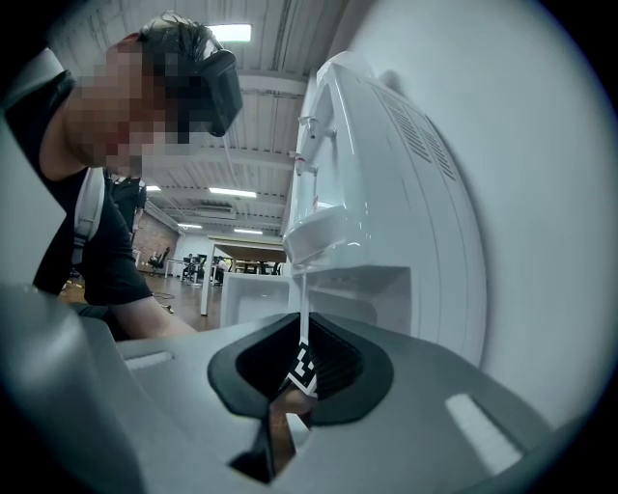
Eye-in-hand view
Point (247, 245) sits 53.8 inches from the camera.
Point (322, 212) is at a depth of 5.4 inches.
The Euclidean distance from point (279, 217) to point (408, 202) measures 182.1 inches.
